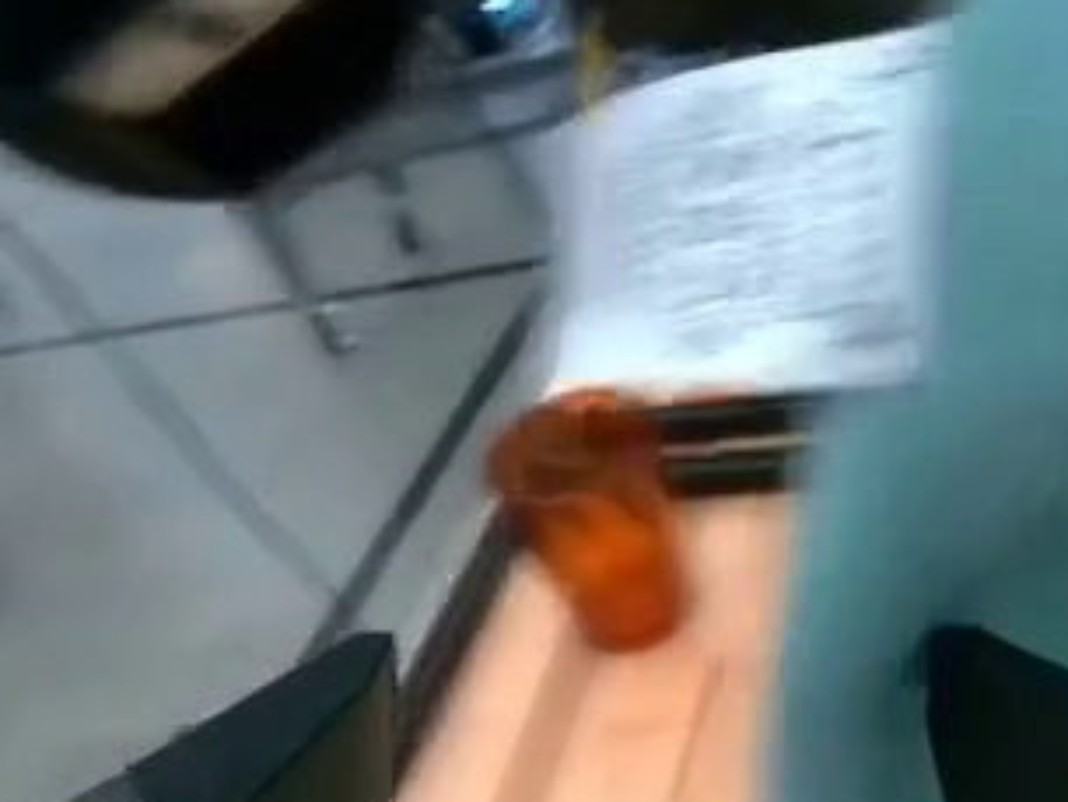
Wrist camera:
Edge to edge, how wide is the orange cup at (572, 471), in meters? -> 0.071m or so.
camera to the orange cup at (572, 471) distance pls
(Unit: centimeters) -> 58.8cm or so.
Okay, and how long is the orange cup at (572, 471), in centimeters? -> About 13.4cm, I think.
